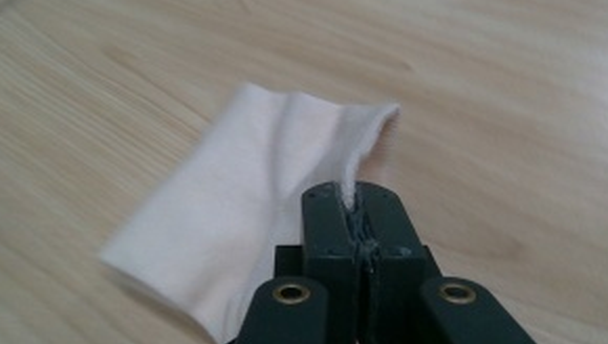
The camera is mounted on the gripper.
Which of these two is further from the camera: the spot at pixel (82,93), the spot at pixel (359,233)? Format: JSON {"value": "spot at pixel (82,93)"}
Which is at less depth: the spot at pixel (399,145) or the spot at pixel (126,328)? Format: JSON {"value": "spot at pixel (126,328)"}
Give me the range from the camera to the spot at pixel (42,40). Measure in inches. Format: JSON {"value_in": 9.8}
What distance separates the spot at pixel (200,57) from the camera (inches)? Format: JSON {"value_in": 8.9}
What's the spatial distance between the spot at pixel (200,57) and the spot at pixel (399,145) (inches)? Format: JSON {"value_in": 4.3}
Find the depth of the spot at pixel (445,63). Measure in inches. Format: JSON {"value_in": 8.0}
